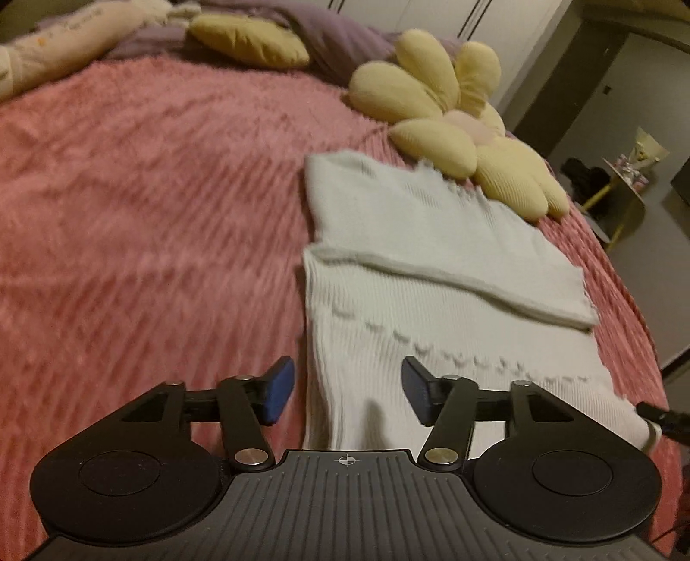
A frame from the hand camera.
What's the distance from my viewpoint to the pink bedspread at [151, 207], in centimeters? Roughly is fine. roughly 24 centimeters
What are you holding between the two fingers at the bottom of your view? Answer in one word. Nothing
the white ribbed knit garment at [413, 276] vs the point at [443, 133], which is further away the point at [443, 133]
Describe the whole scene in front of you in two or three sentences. A white ribbed piece of fabric, partly folded over, lies on a bed with a textured pinkish-red cover. Yellow cushions, one shaped like a flower, and some purple bedding are toward the back. A small side table with items on it stands beside the bed, and a black gripper fills the bottom of the view.
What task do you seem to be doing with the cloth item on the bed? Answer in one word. Folding
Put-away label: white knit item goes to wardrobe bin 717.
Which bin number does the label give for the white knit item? Wardrobe bin 717
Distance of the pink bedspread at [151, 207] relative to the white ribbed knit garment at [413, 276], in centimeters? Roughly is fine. roughly 25 centimeters
